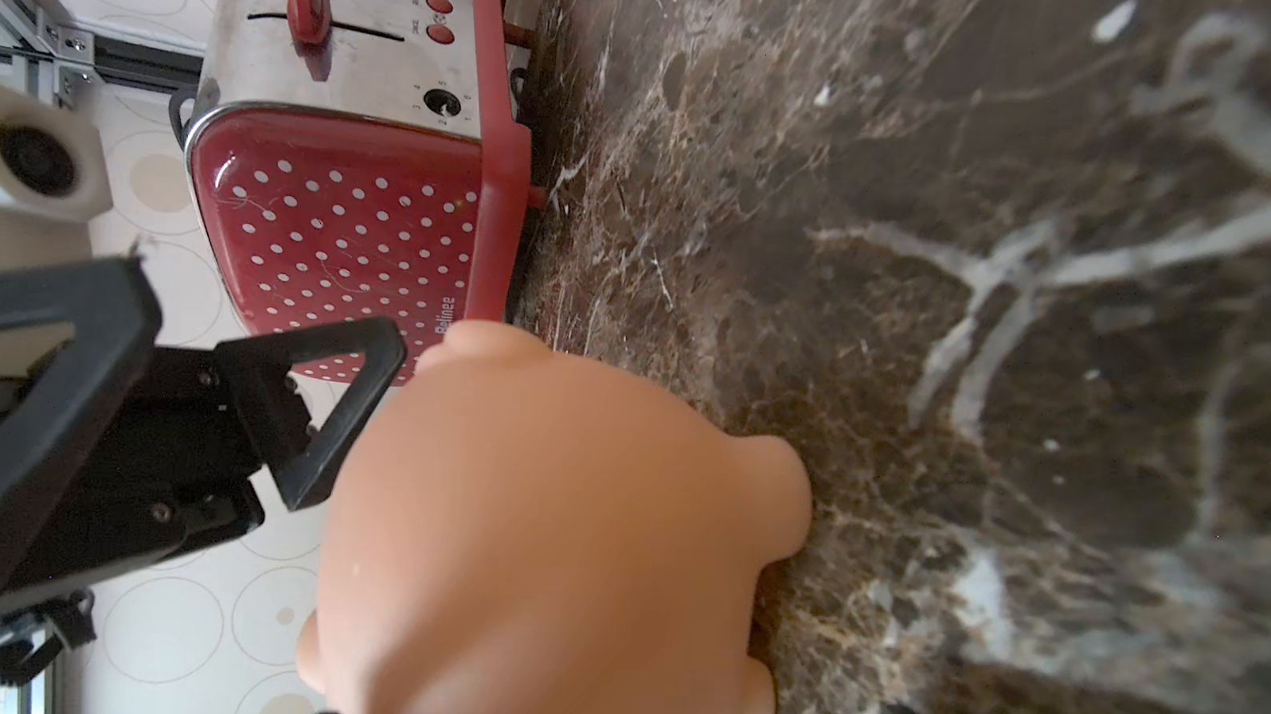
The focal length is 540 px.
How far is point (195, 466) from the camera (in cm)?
19.2
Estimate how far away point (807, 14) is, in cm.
12.3
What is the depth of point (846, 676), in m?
0.11
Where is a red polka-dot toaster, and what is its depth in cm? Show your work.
Position in the image: (355, 144)
Endpoints: (188, 170), (529, 170)
Apparent span = 529 − 188 = 341 px
Actual span ≈ 18.2 cm
Depth = focal length × actual span ÷ apparent span = 540 × 18.2 ÷ 341 = 28.8 cm
